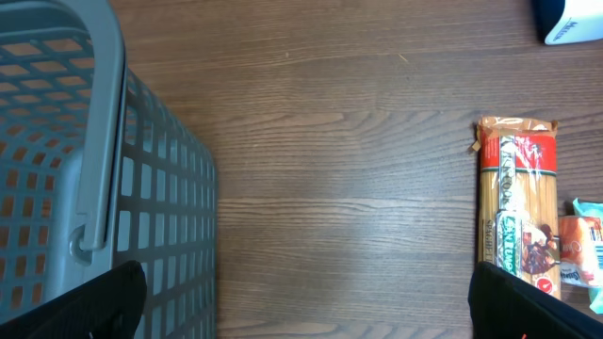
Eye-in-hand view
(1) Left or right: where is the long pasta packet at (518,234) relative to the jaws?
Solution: right
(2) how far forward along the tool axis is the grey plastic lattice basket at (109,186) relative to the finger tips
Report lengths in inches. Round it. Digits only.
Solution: 3
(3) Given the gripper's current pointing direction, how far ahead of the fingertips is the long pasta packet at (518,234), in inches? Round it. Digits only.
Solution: 9
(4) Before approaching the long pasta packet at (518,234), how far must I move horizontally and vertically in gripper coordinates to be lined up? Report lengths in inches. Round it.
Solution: right by 10, down by 6
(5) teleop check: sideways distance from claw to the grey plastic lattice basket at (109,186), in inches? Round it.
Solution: left by 4
